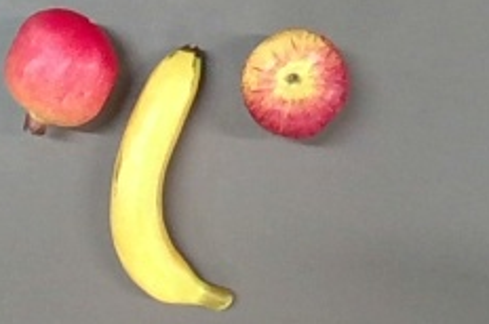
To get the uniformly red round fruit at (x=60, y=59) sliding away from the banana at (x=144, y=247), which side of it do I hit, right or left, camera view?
right
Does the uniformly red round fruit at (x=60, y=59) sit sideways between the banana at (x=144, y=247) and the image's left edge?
yes
